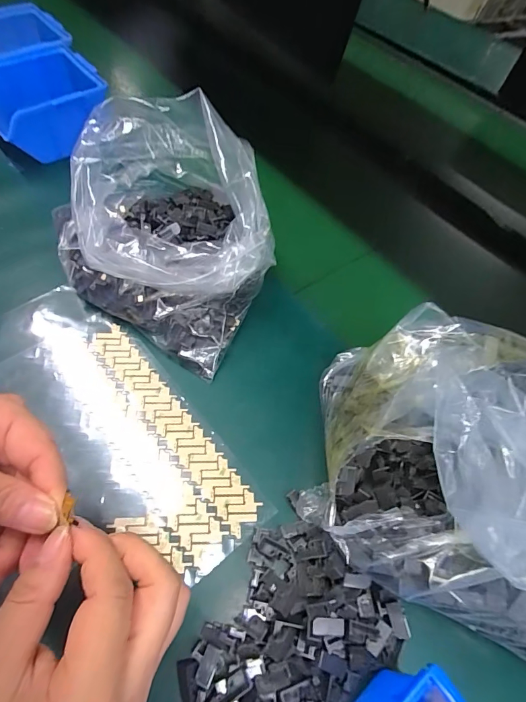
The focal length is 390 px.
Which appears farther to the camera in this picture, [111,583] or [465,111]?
[465,111]

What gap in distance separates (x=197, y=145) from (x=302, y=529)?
0.37 m

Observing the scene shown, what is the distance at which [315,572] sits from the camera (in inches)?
9.98

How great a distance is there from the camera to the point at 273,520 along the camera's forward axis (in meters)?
0.29

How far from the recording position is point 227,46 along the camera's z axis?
0.77m

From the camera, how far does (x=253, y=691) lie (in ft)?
0.72

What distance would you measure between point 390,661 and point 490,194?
0.60m

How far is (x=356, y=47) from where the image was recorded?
85.5cm

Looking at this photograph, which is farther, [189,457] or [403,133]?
[403,133]

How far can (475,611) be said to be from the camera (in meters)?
0.22

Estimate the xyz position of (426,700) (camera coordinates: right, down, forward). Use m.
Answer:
(0.103, 0.221, 0.232)

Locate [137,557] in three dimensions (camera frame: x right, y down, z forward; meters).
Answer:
(-0.056, 0.092, 0.161)

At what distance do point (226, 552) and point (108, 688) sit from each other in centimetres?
15.2

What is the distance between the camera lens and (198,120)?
0.38 meters

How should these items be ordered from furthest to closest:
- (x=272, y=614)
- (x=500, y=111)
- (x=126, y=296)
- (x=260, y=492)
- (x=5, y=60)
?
(x=500, y=111), (x=5, y=60), (x=126, y=296), (x=260, y=492), (x=272, y=614)

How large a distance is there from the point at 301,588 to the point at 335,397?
139 mm

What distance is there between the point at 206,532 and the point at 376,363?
7.15 inches

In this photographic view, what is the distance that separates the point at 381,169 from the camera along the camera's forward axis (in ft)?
2.13

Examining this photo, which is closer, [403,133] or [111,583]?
[111,583]

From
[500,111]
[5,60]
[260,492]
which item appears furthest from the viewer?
[500,111]

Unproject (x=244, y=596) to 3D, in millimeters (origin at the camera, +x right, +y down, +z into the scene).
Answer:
(-13, 172, 257)

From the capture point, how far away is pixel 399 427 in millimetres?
236
